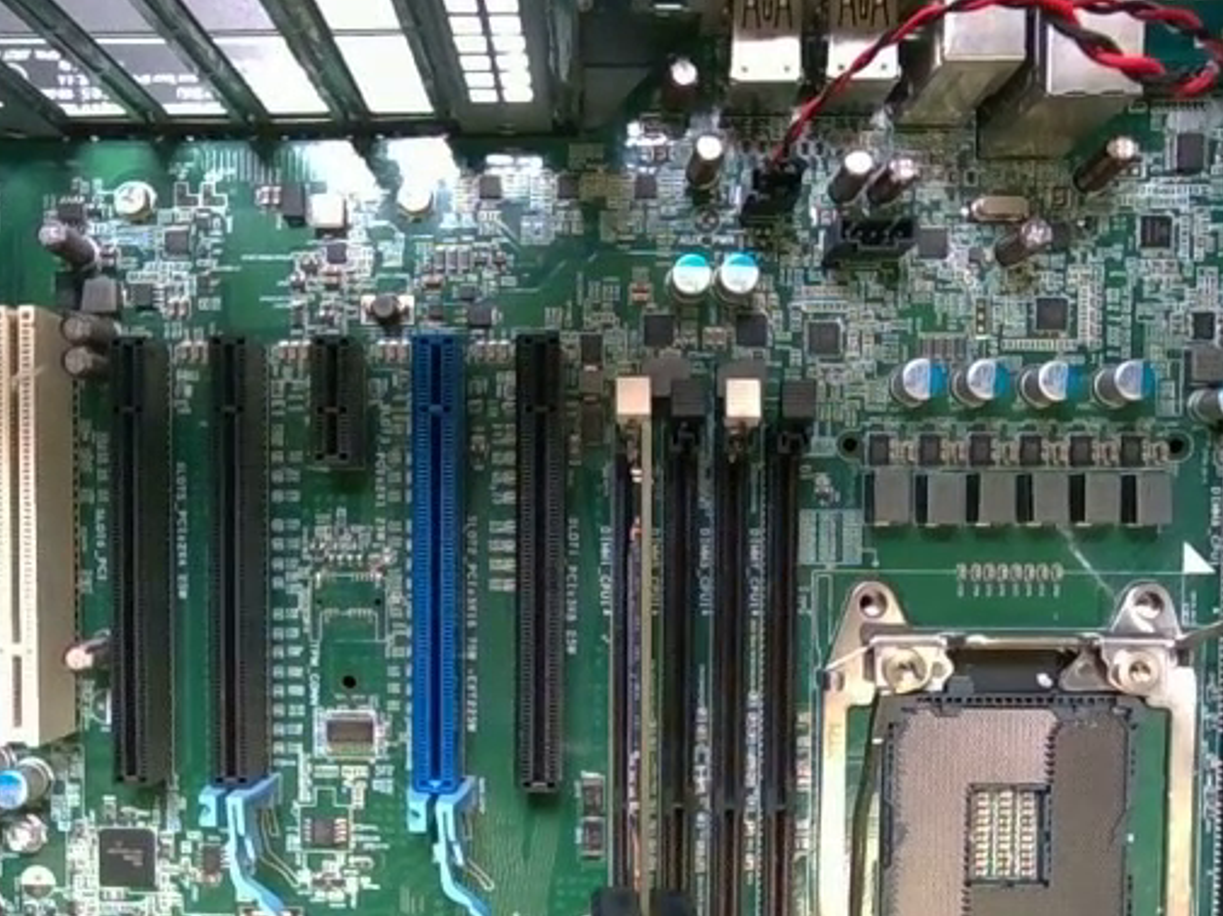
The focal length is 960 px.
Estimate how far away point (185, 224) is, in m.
0.20
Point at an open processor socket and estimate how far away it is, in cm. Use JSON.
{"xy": [1003, 834], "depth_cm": 19.6}
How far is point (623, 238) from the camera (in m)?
0.20
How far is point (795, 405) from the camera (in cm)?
17.8
